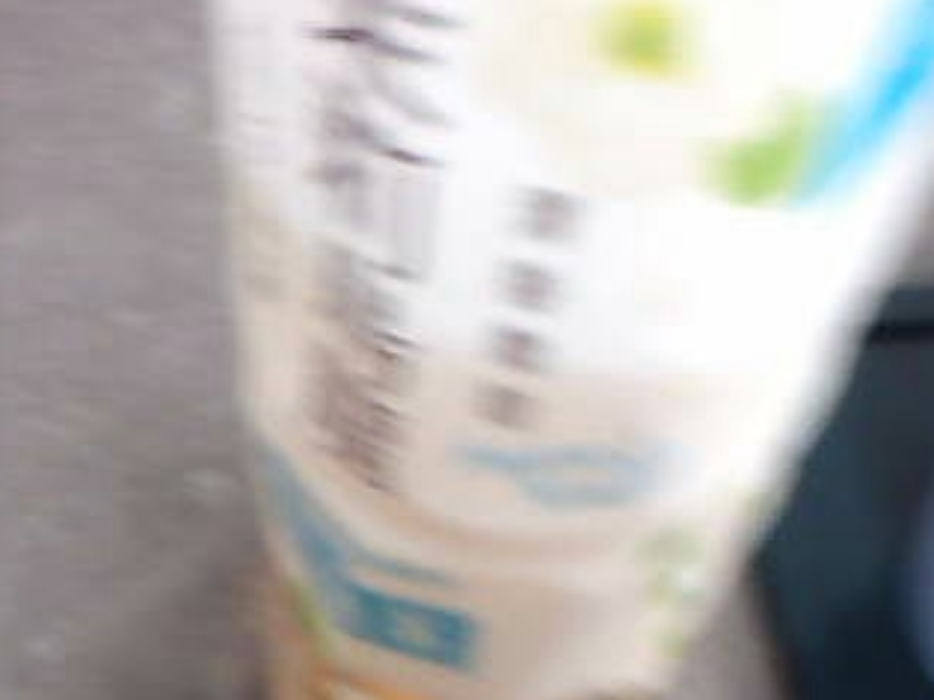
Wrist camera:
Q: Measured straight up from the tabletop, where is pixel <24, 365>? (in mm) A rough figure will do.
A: Its height is 0 mm.
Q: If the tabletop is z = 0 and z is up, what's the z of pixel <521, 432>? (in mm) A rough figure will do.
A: It's 113 mm up.
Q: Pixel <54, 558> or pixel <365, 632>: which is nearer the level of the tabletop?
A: Pixel <54, 558> is lower.
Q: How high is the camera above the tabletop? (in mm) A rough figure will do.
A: The camera is at 216 mm.
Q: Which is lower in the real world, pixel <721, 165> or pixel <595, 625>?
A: Pixel <595, 625> is lower.
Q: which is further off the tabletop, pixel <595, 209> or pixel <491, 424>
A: Pixel <595, 209> is higher.
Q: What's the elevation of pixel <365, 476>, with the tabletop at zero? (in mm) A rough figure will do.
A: It's 97 mm up.
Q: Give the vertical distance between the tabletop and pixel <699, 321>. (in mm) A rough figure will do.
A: It's 130 mm up.
